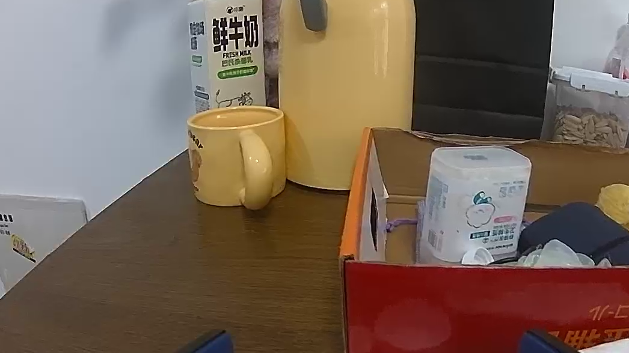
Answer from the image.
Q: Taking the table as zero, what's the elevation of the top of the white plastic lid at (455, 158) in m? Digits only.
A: 0.085
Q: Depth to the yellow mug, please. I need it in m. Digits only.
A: 0.379
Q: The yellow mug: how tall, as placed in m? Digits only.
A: 0.076
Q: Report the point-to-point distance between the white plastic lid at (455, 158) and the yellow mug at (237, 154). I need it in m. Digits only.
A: 0.201
